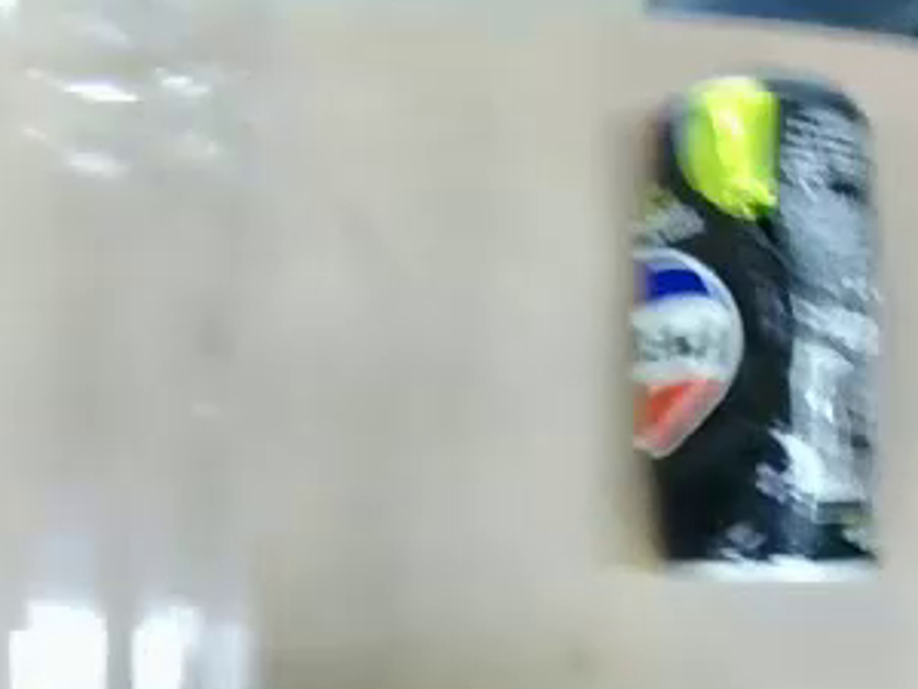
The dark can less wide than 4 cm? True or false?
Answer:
False.
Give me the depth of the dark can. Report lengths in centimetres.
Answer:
About 23.0 cm.
